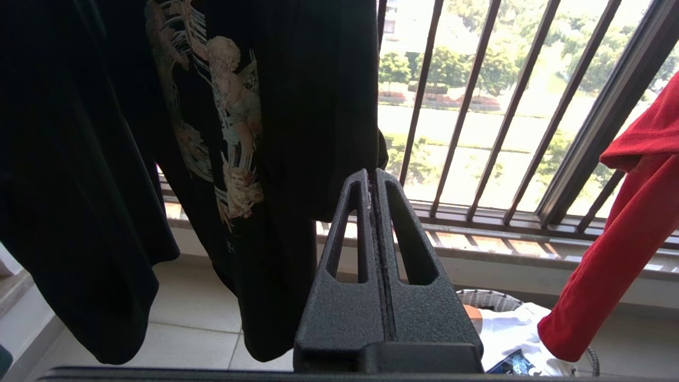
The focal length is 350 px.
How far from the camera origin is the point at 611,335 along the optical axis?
4.153 ft

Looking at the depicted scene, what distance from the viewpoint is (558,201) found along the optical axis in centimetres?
118.8

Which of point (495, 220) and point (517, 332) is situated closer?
point (517, 332)

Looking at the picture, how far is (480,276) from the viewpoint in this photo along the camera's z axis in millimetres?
1303

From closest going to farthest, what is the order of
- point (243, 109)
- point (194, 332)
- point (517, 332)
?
point (243, 109) → point (517, 332) → point (194, 332)

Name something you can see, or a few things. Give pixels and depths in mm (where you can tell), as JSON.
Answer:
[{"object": "laundry basket", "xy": [488, 299], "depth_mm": 1005}, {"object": "red sleeve", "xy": [620, 239]}, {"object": "white T-shirt", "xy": [509, 331], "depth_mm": 891}, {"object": "black printed garment", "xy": [238, 106], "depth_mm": 181}]

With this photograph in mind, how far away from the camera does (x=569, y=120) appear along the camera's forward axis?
105.0 cm

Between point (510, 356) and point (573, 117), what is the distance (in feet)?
2.388

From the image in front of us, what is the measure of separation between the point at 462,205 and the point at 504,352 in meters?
0.564

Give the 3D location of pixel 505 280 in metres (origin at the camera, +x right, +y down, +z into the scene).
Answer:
(0.627, 0.323, 1.303)

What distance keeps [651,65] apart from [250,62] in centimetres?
115.3

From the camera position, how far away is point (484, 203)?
1.274m

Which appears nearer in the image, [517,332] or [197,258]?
[517,332]

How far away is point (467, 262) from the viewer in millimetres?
1251

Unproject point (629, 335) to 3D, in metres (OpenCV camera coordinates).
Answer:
(1.079, 0.519, 1.271)

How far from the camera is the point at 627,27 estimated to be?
88.0 cm

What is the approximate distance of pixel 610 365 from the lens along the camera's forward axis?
46.85 inches

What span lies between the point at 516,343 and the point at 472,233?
0.465m
